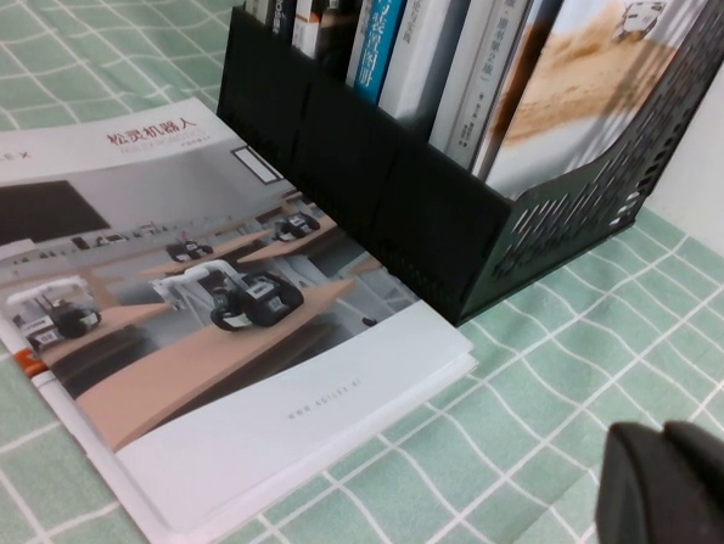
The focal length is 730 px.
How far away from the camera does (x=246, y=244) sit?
450mm

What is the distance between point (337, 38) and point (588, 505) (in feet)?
1.066

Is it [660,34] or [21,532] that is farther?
[660,34]

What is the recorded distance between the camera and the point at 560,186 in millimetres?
426

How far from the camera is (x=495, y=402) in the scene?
1.329 ft

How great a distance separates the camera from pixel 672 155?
0.550 metres

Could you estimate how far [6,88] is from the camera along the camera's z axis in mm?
519

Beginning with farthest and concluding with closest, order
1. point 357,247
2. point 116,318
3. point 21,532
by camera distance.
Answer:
point 357,247
point 116,318
point 21,532

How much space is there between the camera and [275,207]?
0.486 metres

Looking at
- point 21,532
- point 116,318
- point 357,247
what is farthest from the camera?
point 357,247

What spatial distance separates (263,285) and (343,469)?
0.411ft

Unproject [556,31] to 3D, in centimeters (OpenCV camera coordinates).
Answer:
(10.0, -12.4, 38.0)

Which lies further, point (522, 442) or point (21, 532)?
point (522, 442)

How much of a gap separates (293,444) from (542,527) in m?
0.124

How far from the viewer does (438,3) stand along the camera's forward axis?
1.358 ft

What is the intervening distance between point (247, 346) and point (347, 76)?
7.82 inches

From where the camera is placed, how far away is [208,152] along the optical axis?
1.684ft

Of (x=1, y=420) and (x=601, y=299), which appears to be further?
(x=601, y=299)

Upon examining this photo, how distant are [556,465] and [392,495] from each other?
0.096 metres

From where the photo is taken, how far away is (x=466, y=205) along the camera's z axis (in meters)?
0.412

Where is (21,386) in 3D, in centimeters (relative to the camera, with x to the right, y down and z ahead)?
(-15.5, 5.2, 33.6)

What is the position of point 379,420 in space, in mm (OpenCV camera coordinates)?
(9, 76, 375)

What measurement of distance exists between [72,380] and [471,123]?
0.829 ft
